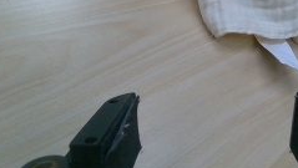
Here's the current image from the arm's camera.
What is the depth value of pixel (91, 121)? Answer in cm. Roughly is fine. Digits only.
Answer:
8
What's the camera depth reading for pixel (116, 153)? Answer in cm. Roughly is fine. Digits only.
Answer:
8
Give the 3D distance separating pixel (102, 46) and pixel (105, 118). Answer in cm. Roughly is fine. Digits only.
Answer:
12
Give the depth of pixel (102, 46) relative to the camera. Answer in cm. Roughly is fine. Digits only.
Answer:
20
Estimate, in the real 3D scene, the distance from pixel (172, 28) to pixel (223, 91). Answer in cm. Roughly is fine. Digits only.
Answer:
7
Guess how far pixel (172, 28) is from the lens. Answer in cm. Roughly is fine. Digits only.
Answer:
23
